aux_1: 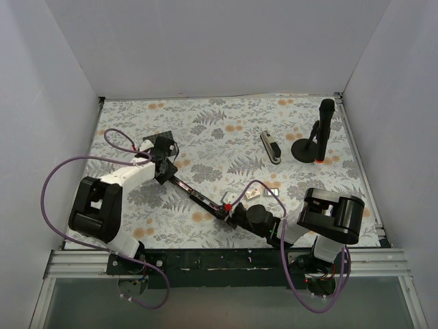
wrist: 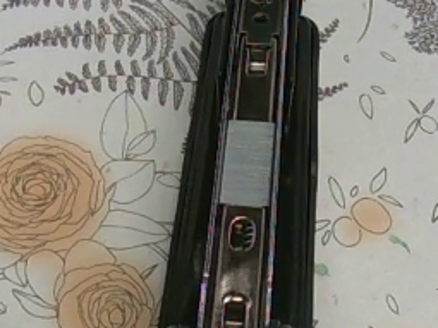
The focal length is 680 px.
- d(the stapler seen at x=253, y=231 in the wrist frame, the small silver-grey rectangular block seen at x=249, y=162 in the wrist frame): 0.019 m
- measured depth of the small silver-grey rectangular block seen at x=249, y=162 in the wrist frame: 0.169 m
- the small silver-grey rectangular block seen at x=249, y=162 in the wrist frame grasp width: 0.012 m
